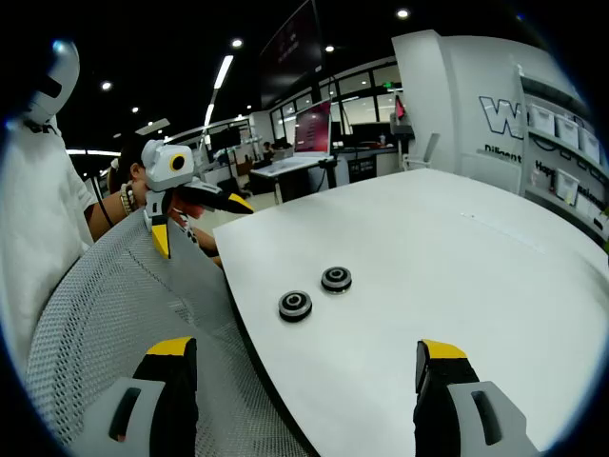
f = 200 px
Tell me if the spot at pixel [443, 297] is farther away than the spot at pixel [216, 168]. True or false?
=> false
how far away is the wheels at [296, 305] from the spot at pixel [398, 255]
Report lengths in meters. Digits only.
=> 0.189
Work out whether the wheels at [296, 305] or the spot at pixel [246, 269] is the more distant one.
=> spot at pixel [246, 269]
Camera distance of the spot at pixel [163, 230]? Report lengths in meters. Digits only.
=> 0.222
